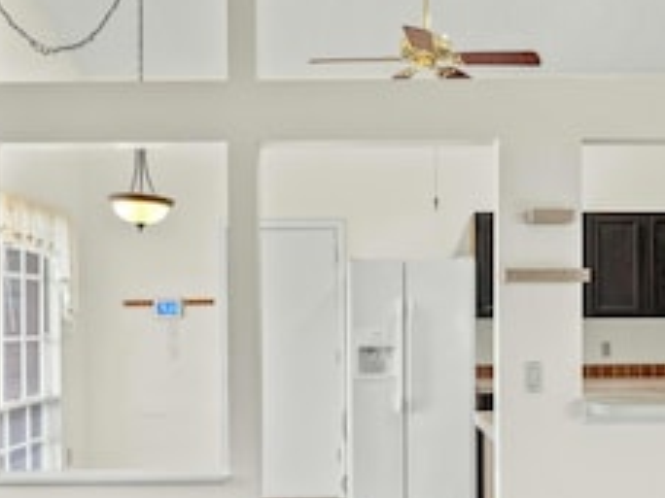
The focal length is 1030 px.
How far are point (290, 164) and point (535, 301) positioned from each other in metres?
4.01

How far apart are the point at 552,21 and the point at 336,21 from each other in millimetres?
1320

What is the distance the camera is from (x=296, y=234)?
24.1 ft

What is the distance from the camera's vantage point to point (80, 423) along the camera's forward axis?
713 cm

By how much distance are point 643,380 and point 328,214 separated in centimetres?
246

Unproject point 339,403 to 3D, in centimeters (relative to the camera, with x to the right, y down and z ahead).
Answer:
(6, 111, 733)

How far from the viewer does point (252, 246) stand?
11.8ft

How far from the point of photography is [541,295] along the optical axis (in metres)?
3.56

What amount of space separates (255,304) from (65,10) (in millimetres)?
3322

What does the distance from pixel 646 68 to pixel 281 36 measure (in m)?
2.45

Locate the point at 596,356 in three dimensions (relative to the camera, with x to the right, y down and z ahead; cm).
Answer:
(183, 75, 702)

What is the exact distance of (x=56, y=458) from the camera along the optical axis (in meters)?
6.70

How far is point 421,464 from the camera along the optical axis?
655 cm

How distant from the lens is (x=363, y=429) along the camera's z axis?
657 centimetres

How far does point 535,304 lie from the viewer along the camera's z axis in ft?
11.7

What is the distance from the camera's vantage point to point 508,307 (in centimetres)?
356

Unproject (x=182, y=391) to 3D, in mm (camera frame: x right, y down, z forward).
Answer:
(-1054, 1023, 7309)

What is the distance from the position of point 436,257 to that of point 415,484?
156 centimetres
